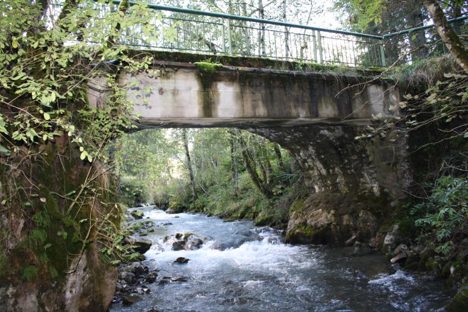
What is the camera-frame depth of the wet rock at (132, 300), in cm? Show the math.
Edge pixels: (121, 299), (141, 299)
Actual size across the line of sight: about 37.2 cm
Size in the image = 141 - 121 = 20 px
Focal length: about 310 px
Distance from the camera = focal length * actual size / size in the image = 310 * 37.2 / 20 = 576.6 cm
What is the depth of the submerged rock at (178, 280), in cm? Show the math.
Edge pixels: (170, 279), (186, 279)
Actual size across the line of sight: about 36.0 cm
Size in the image = 186 - 170 = 16 px
Distance from the camera = focal length * actual size / size in the image = 310 * 36.0 / 16 = 697.5 cm
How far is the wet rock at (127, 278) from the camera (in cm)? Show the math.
Edge pixels: (119, 273), (135, 280)
Actual size across the line of sight: about 38.2 cm
Size in the image = sqrt((135 - 119)^2 + (280 - 273)^2) = 17 px
Distance from the camera = focal length * actual size / size in the image = 310 * 38.2 / 17 = 696.6 cm
